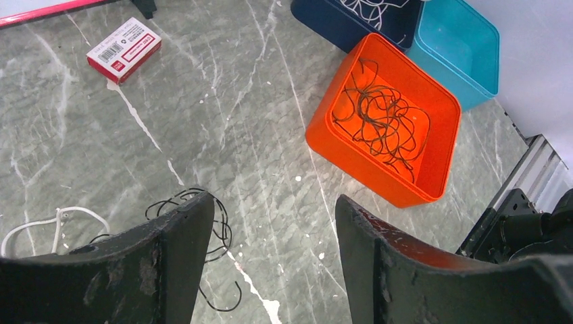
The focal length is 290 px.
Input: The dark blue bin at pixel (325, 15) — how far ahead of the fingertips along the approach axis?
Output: 344 mm.
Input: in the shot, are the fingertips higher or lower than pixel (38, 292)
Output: Higher.
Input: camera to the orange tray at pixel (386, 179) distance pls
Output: 357 mm.
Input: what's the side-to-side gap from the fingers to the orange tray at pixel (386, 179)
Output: Right: 128 mm.
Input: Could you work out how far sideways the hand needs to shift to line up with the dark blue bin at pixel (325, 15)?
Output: Right: 59 mm.
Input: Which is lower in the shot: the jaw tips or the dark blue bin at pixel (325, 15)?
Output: The jaw tips.
